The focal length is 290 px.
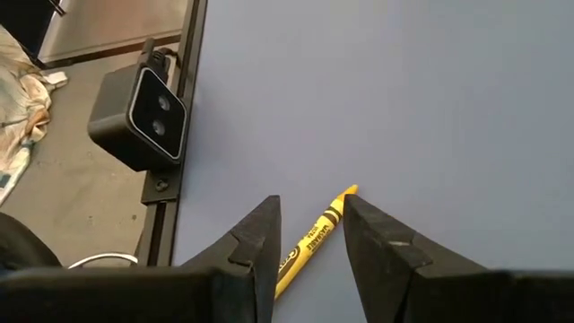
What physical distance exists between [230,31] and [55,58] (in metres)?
1.88

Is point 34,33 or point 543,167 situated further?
point 34,33

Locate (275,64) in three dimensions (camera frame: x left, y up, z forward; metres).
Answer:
(0.007, 0.072, 0.218)

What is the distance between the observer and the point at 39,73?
4.909ft

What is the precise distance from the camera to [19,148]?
1330mm

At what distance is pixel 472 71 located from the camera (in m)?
0.18

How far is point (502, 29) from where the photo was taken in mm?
191

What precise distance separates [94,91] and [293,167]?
1611mm

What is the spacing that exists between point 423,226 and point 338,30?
157 mm

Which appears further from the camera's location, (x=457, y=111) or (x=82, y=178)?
(x=82, y=178)

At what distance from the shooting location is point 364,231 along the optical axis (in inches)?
3.26

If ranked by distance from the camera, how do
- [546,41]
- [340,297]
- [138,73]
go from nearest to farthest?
[340,297]
[138,73]
[546,41]

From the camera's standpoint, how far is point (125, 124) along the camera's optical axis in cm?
14.2

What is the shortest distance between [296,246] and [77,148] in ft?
4.75

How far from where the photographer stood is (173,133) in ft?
0.58

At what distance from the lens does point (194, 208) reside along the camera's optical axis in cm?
17.3

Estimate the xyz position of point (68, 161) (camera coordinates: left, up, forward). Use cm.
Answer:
(93.1, -0.7, 123.9)

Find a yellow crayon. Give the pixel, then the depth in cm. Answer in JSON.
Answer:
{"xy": [312, 241], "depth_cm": 14.3}
